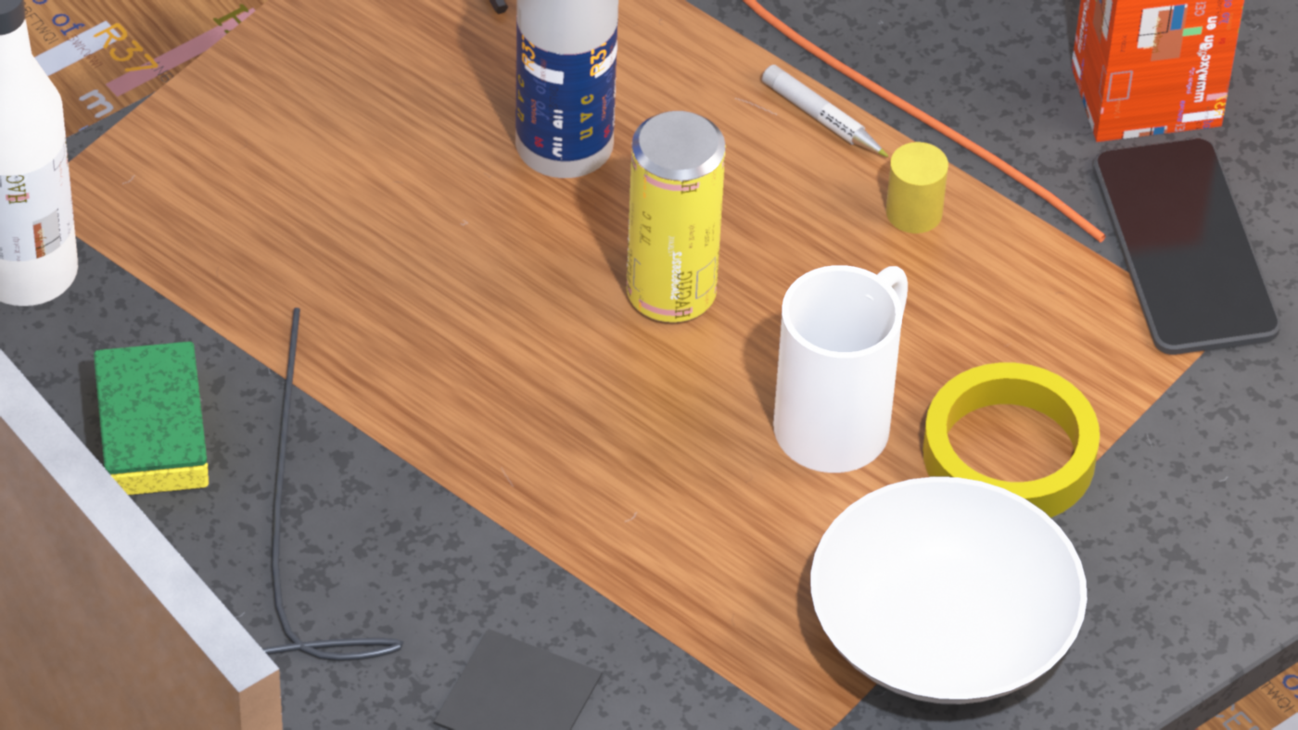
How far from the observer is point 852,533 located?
267.2 cm

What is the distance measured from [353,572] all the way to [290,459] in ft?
0.291

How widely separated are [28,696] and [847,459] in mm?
651

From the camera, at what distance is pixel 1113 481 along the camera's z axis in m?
2.736

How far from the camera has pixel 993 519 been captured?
2686 millimetres

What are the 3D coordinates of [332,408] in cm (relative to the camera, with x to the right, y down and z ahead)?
(-18.2, 2.5, 275.4)

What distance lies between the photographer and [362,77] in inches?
114.88

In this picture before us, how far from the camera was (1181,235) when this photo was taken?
2844mm

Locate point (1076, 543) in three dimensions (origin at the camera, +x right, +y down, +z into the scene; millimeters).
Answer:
(242, 101, 2707)

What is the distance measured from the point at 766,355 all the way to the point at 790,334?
12.3 centimetres

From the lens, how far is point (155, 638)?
2.024 m

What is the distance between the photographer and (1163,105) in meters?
2.886

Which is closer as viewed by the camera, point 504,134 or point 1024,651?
point 1024,651

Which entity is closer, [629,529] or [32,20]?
[629,529]

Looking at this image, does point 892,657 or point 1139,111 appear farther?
point 1139,111

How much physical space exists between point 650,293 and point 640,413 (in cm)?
7.4

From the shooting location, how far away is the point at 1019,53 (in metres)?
2.946
